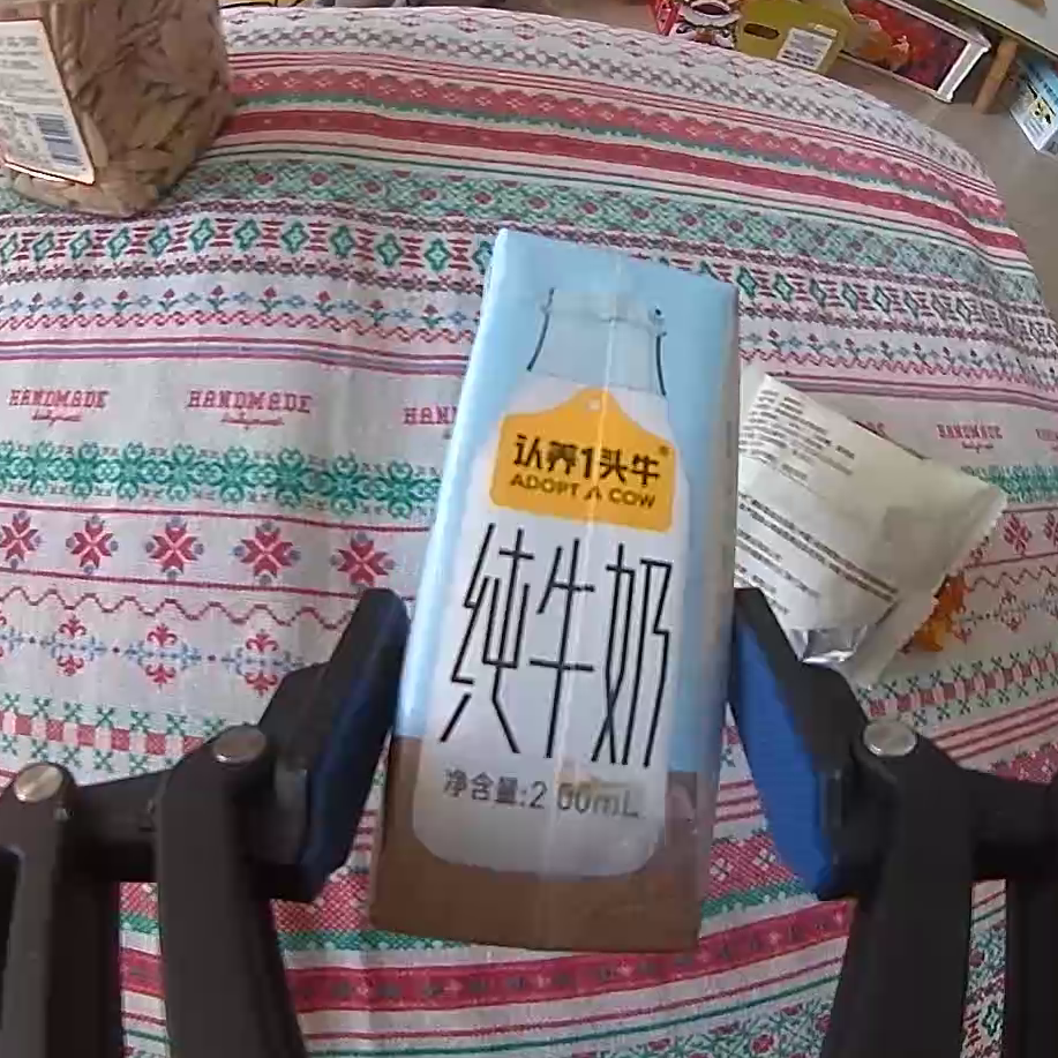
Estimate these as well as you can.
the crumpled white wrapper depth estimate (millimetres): 202
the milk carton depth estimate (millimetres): 98
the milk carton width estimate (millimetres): 45
